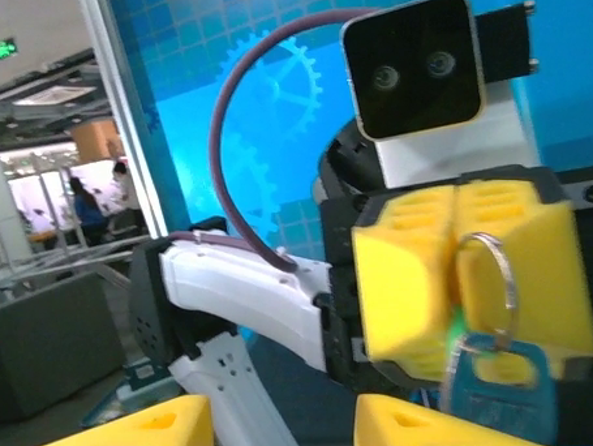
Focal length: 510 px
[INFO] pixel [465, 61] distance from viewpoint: 17 cm.
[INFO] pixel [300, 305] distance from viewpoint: 33 cm.
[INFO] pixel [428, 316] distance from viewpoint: 10 cm.
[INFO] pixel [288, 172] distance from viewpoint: 72 cm.
